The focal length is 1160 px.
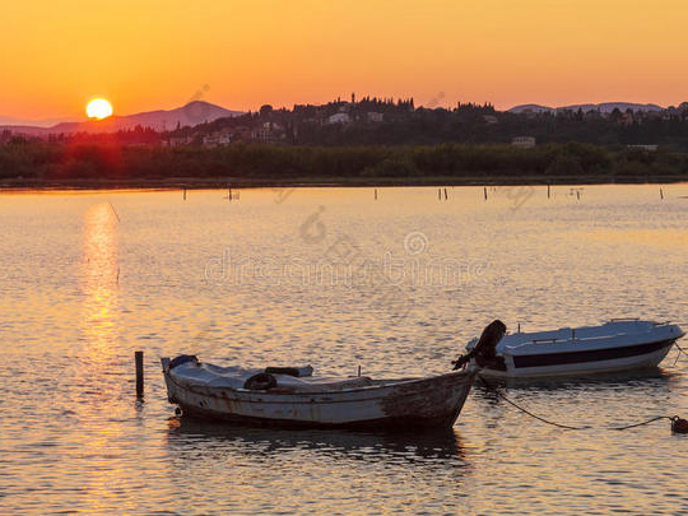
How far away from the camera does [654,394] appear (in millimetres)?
36477

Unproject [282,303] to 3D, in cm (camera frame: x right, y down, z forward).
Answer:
(-328, 243, 6137)

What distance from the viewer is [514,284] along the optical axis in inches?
2807

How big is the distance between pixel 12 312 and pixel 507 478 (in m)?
38.4

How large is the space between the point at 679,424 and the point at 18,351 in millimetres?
26699

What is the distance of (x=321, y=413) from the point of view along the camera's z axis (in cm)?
3077

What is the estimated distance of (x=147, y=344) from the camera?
4807cm

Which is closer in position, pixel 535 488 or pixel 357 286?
pixel 535 488

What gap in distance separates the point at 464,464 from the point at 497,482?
1.62 metres

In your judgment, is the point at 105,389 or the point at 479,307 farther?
the point at 479,307

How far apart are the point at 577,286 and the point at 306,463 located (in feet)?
143

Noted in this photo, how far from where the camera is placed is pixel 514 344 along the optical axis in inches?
1565

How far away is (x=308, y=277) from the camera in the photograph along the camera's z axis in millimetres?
77961

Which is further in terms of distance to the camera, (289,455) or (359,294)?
(359,294)

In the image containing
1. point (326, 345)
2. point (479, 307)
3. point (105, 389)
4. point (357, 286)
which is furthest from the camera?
point (357, 286)

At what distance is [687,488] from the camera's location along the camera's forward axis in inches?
1031

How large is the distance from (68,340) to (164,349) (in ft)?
17.5

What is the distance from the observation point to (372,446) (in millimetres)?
29963

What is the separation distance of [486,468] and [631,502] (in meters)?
4.15

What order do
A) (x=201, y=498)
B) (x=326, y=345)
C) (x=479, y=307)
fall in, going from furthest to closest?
1. (x=479, y=307)
2. (x=326, y=345)
3. (x=201, y=498)

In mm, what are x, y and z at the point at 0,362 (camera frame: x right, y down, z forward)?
(-12772, 3887, 43145)

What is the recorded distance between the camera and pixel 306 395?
101 feet

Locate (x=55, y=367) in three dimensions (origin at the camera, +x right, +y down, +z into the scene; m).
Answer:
(-10.52, 4.00, 42.28)
